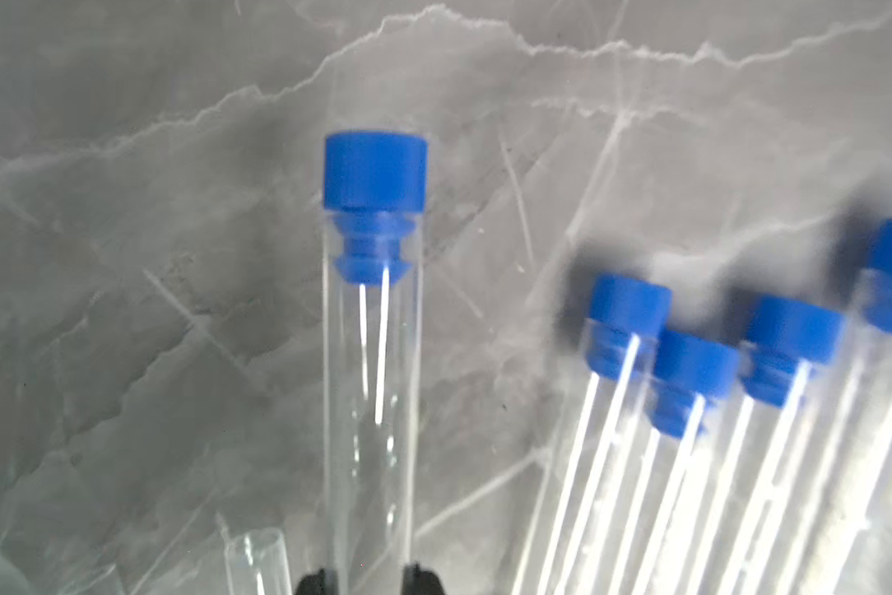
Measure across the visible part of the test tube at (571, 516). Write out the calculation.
Physical size ≈ 1.8 cm
Opposite edges: (536, 507), (611, 527)
Size in the image = √((611 - 536)² + (527 - 507)²) = 78 px
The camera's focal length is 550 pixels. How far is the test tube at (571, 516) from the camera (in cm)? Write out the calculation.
Distance from the camera = focal length × physical size / size in the image = 550 × 1.8 / 78 = 12.7 cm
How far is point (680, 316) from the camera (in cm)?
12.4
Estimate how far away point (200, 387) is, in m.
0.149
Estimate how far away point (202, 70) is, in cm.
14.6
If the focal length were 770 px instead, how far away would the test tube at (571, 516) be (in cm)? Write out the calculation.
Distance from the camera = focal length × physical size / size in the image = 770 × 1.8 / 78 = 17.8 cm
